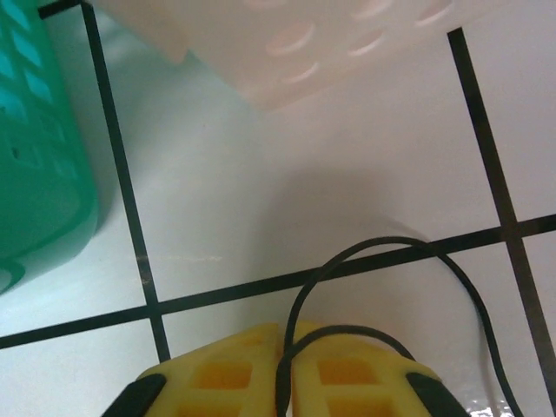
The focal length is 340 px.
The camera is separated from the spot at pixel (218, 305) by 10 cm.
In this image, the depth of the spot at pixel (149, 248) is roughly 10 cm.
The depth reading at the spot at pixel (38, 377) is 11 cm.
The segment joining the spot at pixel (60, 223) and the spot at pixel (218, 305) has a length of 5 cm.
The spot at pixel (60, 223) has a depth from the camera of 8 cm.
